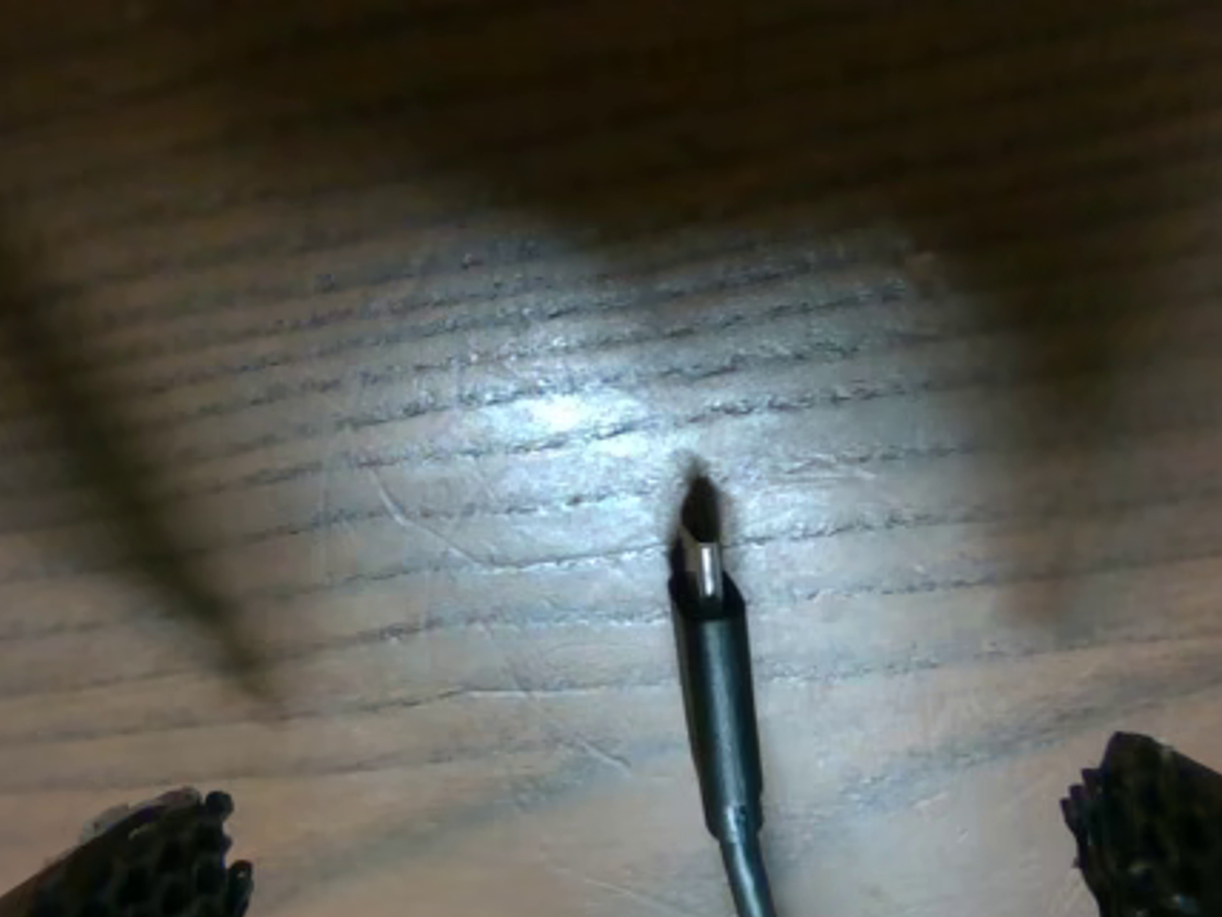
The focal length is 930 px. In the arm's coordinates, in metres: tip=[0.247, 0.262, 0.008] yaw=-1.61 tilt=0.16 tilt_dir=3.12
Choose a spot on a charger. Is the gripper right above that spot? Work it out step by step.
Charger: at (712, 687)
Where the gripper would land: (621, 712)
Error right in the image ~ 0.011 m
Error up in the image ~ 0.006 m
Image right, in the arm's axes = (cos(yaw), sin(yaw)) = (cos(-1.61), sin(-1.61)) = (-0.039, -0.999)
Image up, in the arm's axes = (-sin(yaw), cos(yaw)) = (0.999, -0.039)
Move = error right * image right + error up * image up = 0.011 * (-0.039, -0.999) + 0.006 * (0.999, -0.039) = (0.006, -0.011) m
New position = tip + move = (0.247, 0.262) + (0.006, -0.011) = (0.253, 0.251) m
Length of the move = sqrt(0.006**2 + (-0.011)**2) = 0.013 m
Lined up (within 0.02 m)? 0.013 < 0.02, so yes
